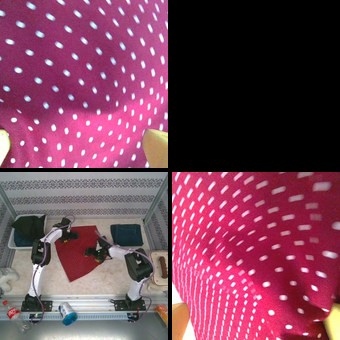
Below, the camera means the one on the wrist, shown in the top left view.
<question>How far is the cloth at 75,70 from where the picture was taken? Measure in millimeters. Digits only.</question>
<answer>98</answer>
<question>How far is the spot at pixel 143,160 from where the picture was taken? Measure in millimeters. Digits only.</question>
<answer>144</answer>
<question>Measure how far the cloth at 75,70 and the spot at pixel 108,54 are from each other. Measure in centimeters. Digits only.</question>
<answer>2.9</answer>
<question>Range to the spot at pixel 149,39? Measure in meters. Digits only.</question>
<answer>0.118</answer>
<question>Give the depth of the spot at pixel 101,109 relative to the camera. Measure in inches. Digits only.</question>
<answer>4.4</answer>
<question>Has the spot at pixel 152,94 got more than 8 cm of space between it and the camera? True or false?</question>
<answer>True</answer>
